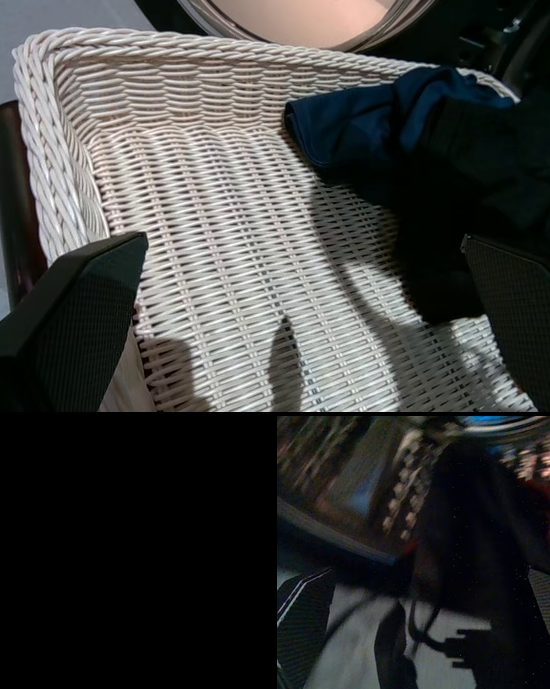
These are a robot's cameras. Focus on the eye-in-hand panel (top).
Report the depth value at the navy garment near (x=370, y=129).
31.4 centimeters
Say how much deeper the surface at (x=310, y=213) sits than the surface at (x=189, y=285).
6.9 centimeters
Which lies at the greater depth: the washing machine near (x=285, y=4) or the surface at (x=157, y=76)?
The washing machine near (x=285, y=4)
